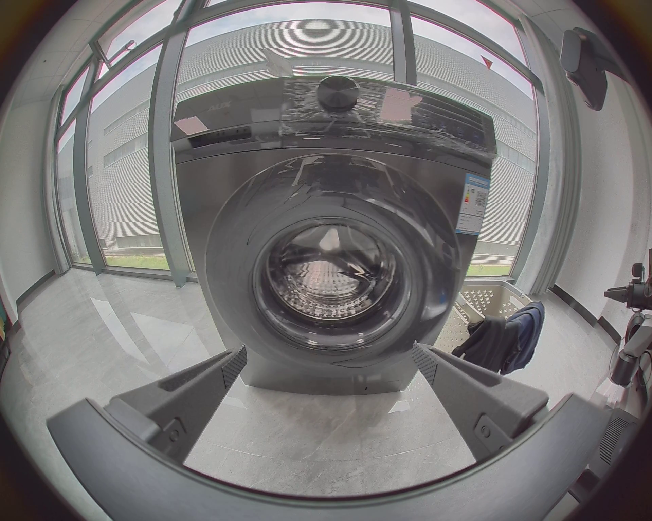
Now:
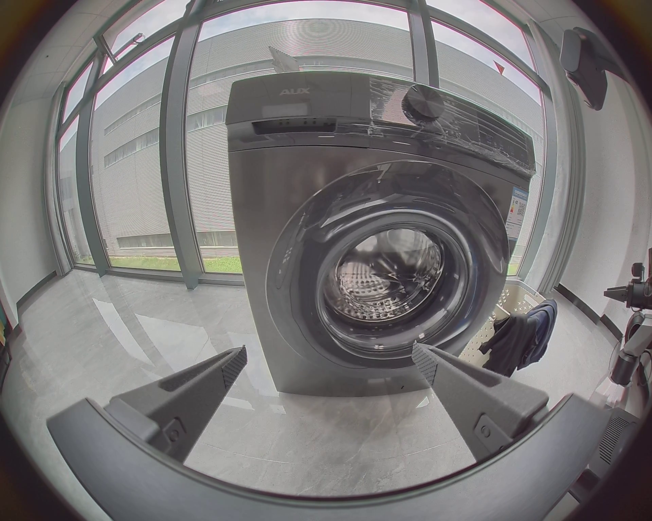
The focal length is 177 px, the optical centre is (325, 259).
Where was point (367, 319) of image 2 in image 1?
[323, 317]
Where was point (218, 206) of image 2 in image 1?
hidden
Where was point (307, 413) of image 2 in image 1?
[271, 407]
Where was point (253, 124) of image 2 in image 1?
[189, 139]
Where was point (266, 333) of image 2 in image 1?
[222, 325]
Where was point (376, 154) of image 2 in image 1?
[291, 154]
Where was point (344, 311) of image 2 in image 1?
[297, 308]
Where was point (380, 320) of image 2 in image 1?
[335, 319]
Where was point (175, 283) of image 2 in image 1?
[165, 281]
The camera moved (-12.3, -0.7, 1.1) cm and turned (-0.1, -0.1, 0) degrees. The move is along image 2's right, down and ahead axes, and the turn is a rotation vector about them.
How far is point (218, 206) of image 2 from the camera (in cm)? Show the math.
Match in image 1: hidden, so can't triangulate
Depth by eye ≈ 100.3 cm
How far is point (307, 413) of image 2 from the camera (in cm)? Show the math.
Match in image 1: (271, 407)
Lens distortion: too large to triangulate
Depth by eye ≈ 47.4 cm
